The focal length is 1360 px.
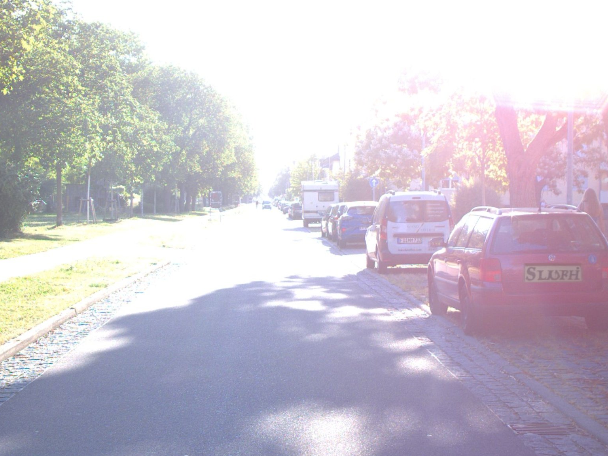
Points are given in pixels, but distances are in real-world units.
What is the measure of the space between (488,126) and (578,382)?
4243cm

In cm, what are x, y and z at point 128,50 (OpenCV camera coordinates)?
(-726, -731, 5604)

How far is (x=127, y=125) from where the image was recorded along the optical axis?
54.7m

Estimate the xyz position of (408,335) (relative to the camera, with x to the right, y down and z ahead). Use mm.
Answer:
(1242, 1269, 16176)

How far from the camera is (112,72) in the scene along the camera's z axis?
5560 cm

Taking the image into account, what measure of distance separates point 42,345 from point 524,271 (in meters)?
5.39

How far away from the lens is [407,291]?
23933 mm

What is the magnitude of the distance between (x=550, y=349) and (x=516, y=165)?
40.7m

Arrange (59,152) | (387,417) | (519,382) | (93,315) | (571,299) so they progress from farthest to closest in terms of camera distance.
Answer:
(59,152) > (93,315) > (571,299) > (519,382) > (387,417)

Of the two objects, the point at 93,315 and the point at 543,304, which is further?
the point at 93,315

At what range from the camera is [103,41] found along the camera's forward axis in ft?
181

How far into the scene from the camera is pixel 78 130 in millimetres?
44889

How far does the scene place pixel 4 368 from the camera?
42.2 ft

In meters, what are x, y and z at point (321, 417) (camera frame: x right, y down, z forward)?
(0.12, 1.38, 9.92)

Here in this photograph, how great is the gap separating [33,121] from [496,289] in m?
31.4

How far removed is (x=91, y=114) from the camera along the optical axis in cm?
4726

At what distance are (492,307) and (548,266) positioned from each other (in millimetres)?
768

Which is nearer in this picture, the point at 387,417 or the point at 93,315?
the point at 387,417

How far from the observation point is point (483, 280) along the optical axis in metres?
15.3

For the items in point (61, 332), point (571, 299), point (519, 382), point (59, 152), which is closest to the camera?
point (519, 382)

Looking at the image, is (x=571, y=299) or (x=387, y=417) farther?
(x=571, y=299)

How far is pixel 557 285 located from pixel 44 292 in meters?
8.90

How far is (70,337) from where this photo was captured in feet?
51.6
